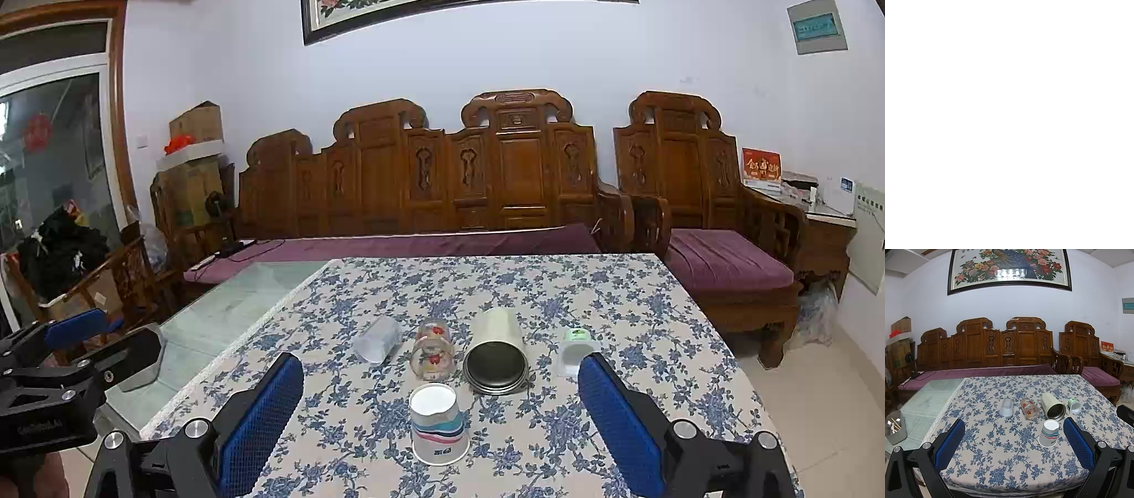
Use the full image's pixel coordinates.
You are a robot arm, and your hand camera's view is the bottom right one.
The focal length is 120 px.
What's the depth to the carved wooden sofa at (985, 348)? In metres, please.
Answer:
Depth: 1.569m.
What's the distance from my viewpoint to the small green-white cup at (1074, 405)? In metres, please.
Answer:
Roughly 0.536m from the viewpoint.
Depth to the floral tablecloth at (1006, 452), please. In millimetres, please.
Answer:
376mm from the camera.
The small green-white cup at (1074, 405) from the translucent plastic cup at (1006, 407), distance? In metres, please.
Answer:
Roughly 0.322m.
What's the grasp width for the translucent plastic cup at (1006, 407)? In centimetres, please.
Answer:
I'd put it at 5.6cm.
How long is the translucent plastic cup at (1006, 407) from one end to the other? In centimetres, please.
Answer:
It's 9.5cm long.
